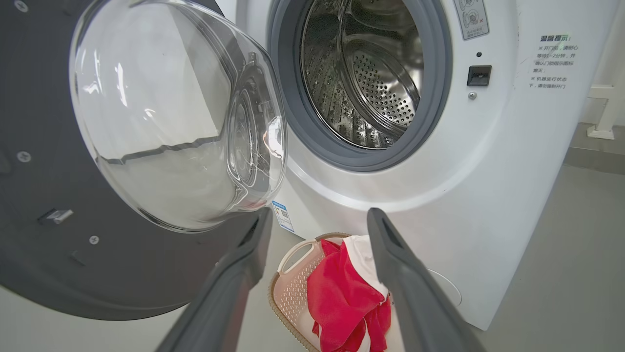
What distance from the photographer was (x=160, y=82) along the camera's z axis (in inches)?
9.10

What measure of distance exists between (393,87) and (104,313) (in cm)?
74.8

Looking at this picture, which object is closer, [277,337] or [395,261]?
[395,261]

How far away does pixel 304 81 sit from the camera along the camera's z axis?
0.554m

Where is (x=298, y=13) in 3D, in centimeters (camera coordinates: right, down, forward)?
(-2.5, -29.1, 43.2)

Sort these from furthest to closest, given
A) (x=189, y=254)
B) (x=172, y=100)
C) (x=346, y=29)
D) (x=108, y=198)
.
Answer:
(x=346, y=29) → (x=189, y=254) → (x=172, y=100) → (x=108, y=198)

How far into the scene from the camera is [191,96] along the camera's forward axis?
256 millimetres

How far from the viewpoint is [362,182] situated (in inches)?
19.10

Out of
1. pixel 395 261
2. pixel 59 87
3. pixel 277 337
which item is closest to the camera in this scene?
pixel 395 261

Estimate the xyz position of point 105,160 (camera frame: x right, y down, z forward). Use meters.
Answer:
(-0.176, -0.011, 0.199)

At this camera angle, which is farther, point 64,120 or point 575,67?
point 575,67

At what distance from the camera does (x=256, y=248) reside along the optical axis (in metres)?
0.081

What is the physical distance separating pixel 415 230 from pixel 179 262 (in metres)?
0.371

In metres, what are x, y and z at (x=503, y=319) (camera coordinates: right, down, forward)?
(0.394, 0.299, 0.472)

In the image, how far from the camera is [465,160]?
32.6cm

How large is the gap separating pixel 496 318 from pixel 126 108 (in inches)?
27.78

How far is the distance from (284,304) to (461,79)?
50.5cm

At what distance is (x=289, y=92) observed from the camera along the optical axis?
0.527 m

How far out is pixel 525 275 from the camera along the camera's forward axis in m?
0.539

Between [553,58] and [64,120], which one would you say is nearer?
[64,120]

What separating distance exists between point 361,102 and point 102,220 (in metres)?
0.694

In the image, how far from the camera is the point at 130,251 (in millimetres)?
222

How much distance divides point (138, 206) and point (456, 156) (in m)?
0.390
